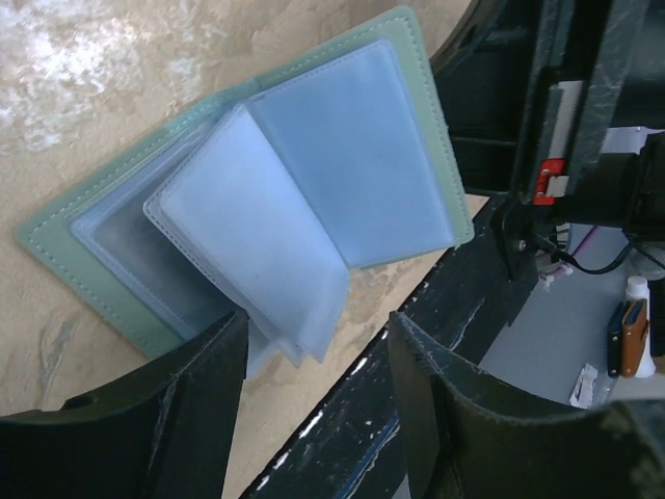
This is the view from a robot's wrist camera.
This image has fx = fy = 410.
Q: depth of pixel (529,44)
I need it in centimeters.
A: 14.1 cm
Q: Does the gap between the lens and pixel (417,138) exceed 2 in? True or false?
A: true
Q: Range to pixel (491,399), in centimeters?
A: 7.2 cm
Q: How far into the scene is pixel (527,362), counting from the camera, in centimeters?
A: 41.2 cm
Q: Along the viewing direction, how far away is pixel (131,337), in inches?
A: 5.8 in
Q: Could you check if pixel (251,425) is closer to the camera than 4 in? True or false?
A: false
